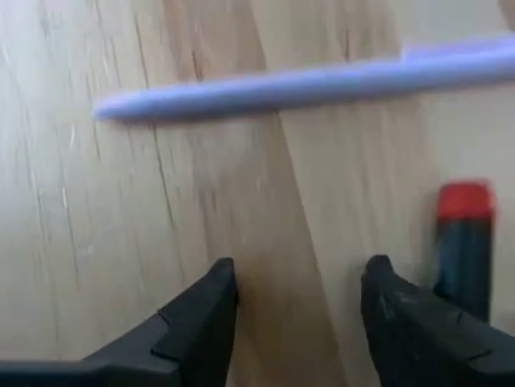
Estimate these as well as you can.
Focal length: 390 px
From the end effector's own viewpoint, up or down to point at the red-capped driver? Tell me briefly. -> Up, in the camera frame.
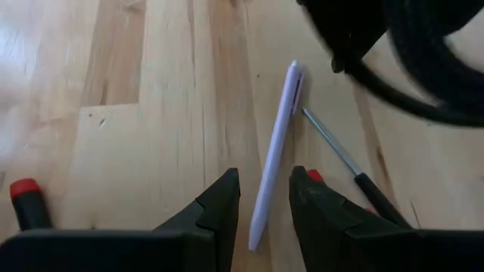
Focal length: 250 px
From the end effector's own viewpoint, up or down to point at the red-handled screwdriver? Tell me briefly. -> Down, in the camera frame.
